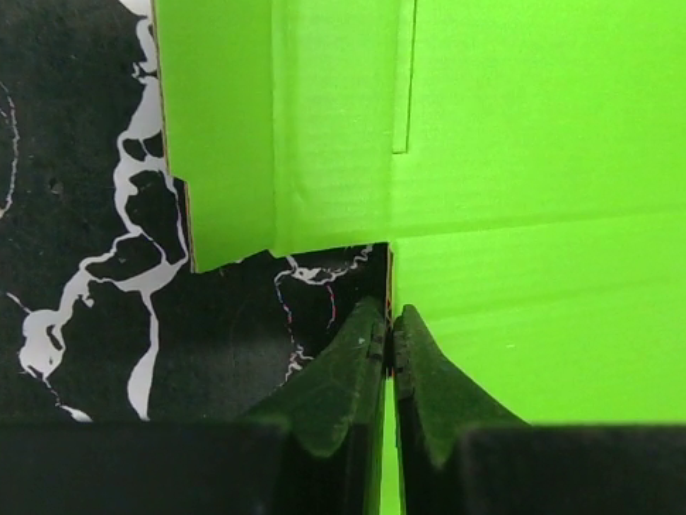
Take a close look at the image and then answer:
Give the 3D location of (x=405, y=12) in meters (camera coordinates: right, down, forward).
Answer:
(0.014, -0.054, 0.132)

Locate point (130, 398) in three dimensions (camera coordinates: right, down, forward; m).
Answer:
(-0.061, 0.041, 0.185)

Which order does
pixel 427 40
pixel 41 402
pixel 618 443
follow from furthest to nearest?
1. pixel 41 402
2. pixel 427 40
3. pixel 618 443

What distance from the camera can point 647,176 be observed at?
0.552ft

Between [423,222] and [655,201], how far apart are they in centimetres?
7.4

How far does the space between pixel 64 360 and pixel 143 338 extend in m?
0.022

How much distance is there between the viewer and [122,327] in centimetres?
17.7

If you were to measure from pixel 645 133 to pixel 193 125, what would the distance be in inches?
4.72

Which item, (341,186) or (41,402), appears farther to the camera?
(41,402)

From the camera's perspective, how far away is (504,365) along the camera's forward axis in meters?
0.183

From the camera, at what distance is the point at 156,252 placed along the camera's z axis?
0.171 m

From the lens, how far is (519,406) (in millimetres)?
190

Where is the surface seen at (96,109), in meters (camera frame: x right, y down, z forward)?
(-0.061, -0.037, 0.157)

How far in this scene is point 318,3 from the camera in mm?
125

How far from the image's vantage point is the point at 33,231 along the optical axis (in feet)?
0.541

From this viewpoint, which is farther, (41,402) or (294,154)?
(41,402)

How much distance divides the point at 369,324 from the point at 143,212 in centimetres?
7.5

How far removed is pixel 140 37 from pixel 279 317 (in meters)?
0.083

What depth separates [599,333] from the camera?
0.617 ft

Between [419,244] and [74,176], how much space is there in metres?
0.090

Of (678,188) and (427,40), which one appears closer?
(427,40)

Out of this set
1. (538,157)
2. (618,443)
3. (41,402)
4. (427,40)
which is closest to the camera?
(618,443)

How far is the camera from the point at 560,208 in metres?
0.165
